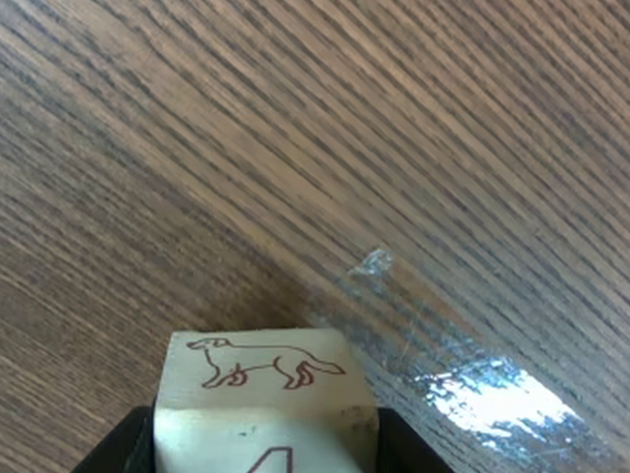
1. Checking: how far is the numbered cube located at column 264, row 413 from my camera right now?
About 83mm.
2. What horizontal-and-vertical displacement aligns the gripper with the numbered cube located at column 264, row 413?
Right 0mm / up 11mm.
